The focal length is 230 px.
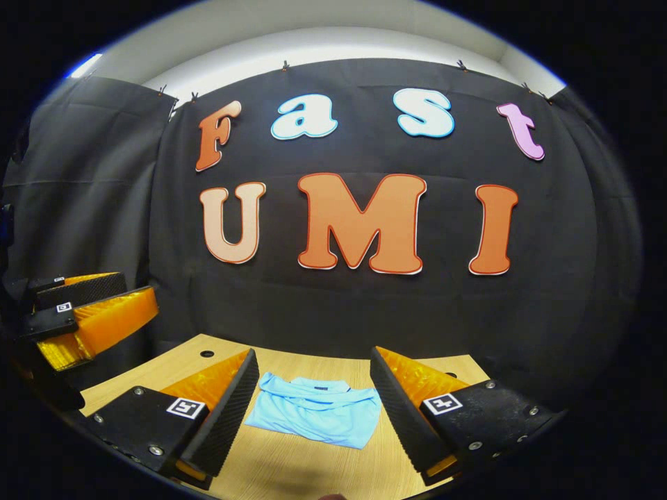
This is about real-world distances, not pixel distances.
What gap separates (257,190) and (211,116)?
1.639ft

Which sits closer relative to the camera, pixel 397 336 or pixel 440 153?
pixel 440 153

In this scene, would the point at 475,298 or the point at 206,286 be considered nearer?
the point at 475,298

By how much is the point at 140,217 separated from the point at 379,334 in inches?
38.46

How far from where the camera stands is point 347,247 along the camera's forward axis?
24.45 inches

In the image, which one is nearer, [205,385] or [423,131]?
[205,385]

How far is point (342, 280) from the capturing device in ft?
2.104

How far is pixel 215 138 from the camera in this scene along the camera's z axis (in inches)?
26.48

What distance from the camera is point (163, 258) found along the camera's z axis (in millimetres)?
685

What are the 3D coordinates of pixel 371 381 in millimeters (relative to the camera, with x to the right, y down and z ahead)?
(125, 438, 549)

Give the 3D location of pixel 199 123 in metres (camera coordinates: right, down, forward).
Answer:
(-0.554, -0.638, 0.687)

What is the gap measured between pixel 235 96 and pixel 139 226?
0.708 meters

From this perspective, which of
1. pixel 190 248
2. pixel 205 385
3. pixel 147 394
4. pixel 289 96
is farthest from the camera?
pixel 190 248

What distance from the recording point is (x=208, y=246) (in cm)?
71.2

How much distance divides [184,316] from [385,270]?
79.8 cm

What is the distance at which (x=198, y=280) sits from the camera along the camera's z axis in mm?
737

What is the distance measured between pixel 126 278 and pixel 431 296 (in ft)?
3.380

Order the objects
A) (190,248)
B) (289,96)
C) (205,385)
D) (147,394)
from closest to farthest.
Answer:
(147,394) → (205,385) → (289,96) → (190,248)

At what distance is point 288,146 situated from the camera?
626mm

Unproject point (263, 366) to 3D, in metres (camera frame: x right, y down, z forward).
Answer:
(-0.214, 0.425, 0.601)

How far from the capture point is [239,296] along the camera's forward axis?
713 millimetres

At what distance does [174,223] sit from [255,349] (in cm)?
62.7

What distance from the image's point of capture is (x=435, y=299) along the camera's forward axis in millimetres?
603
